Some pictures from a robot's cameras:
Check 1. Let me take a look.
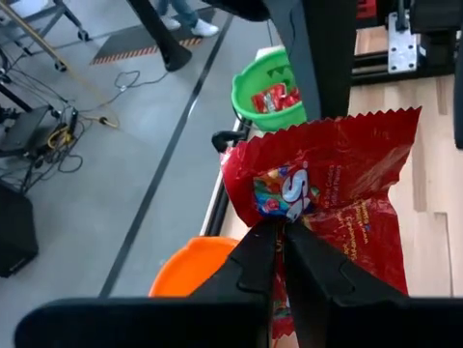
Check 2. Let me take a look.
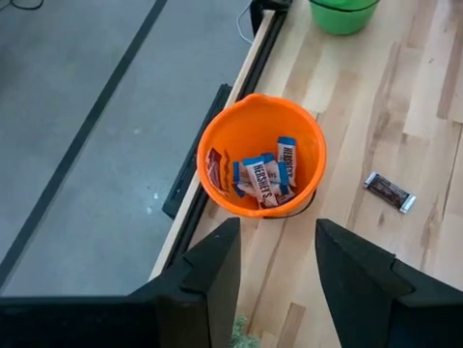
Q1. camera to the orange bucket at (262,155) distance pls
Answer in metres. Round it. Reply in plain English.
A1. Estimated at 0.5m.

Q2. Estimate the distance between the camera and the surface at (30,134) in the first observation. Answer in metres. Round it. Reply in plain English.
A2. I'd say 2.9m.

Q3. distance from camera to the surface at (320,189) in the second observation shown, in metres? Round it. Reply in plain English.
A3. Depth: 0.5m.

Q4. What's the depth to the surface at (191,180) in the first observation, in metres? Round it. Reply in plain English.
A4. Close to 1.9m.

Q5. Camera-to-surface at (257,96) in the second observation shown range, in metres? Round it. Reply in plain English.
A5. Depth: 0.4m.

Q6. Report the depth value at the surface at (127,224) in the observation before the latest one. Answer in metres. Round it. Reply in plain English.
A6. It's 1.9m away.

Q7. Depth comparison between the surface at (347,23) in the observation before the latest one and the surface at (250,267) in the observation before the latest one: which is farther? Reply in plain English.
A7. Looks like the surface at (347,23) in the observation before the latest one.

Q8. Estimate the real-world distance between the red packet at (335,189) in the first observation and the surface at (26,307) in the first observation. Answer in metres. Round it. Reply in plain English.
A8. Best guess: 2.3m.

